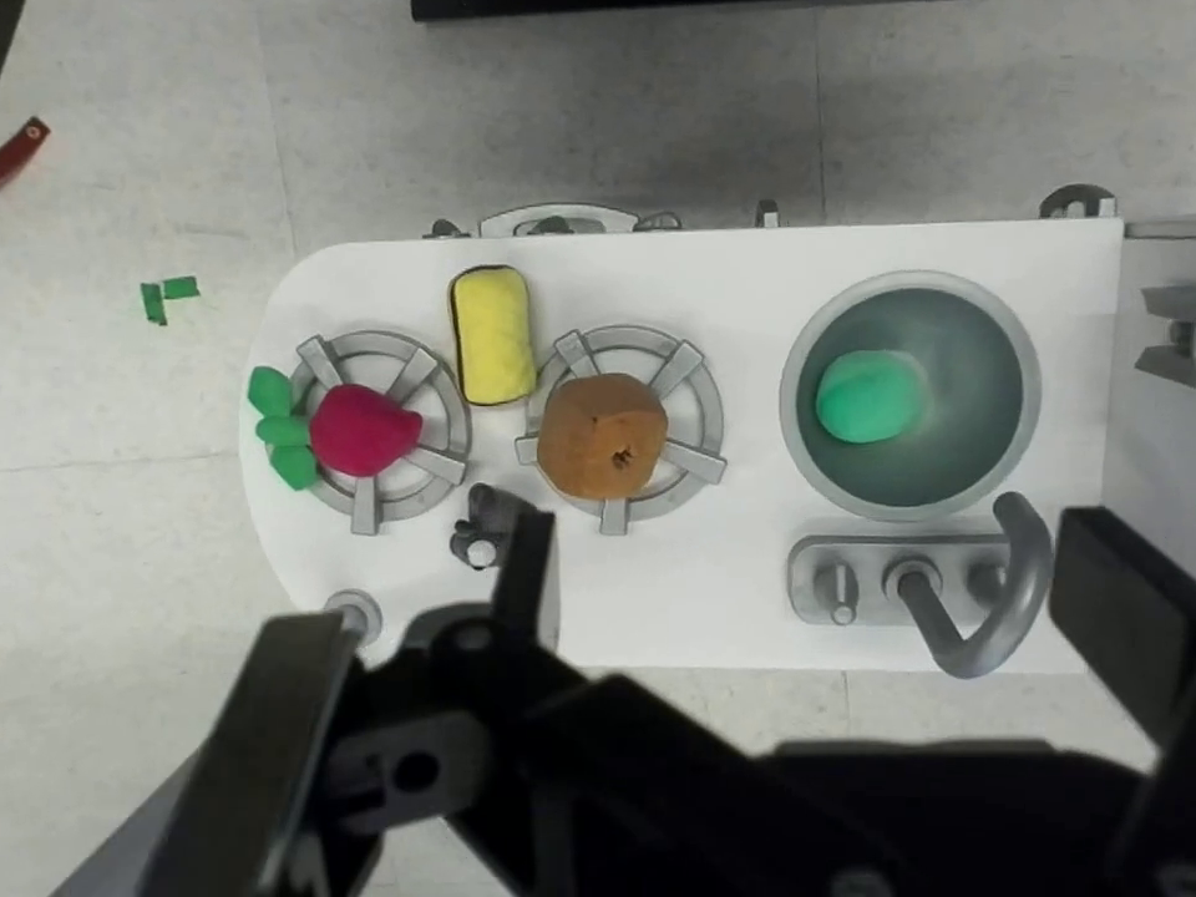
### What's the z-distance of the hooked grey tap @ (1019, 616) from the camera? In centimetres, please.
approx. 39.0 centimetres

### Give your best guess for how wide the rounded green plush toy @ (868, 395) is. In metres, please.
approx. 0.071 metres

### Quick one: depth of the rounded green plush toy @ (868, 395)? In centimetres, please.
approx. 59.3 centimetres

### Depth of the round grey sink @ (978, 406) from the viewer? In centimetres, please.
approx. 59.7 centimetres

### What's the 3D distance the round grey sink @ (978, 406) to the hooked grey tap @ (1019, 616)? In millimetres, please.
approx. 236 millimetres

